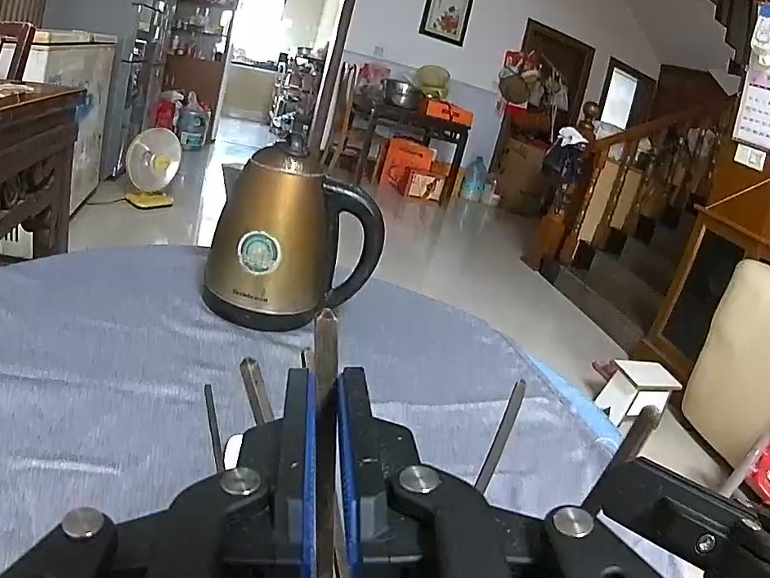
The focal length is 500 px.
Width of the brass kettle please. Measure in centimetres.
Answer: 20.0
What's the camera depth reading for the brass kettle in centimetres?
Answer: 58.7
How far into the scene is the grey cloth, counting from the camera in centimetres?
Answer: 41.3
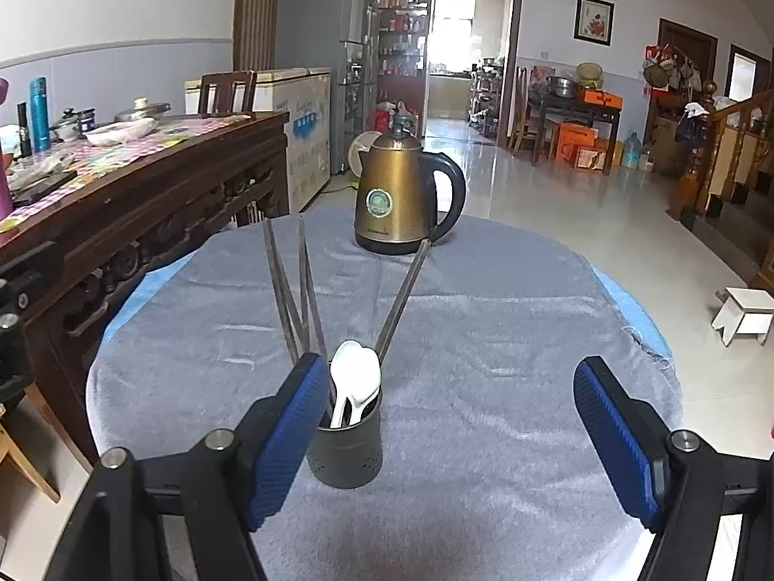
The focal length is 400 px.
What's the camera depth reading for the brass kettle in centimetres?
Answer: 71.8
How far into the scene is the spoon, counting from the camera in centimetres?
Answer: 31.2
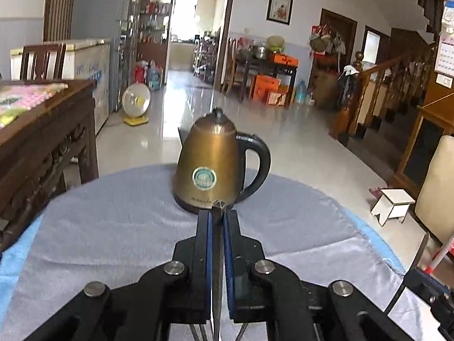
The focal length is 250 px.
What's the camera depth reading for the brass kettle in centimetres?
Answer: 53.5
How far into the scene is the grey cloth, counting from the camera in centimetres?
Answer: 49.7
